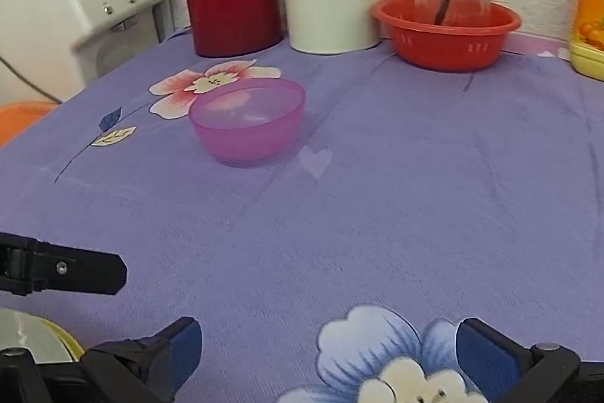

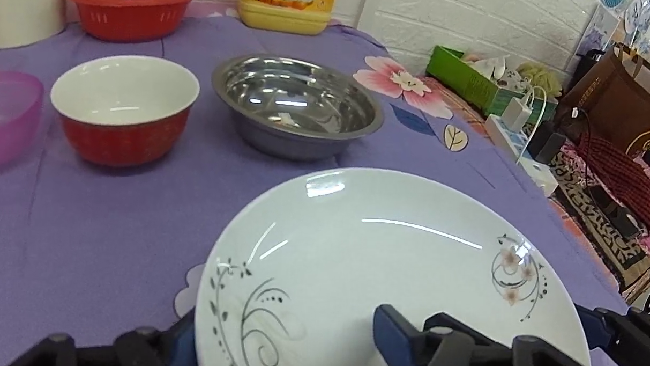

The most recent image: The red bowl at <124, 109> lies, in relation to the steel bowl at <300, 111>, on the left side of it in the image.
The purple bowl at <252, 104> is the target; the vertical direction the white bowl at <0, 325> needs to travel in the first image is up.
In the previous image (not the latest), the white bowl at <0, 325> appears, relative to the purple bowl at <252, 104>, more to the left.
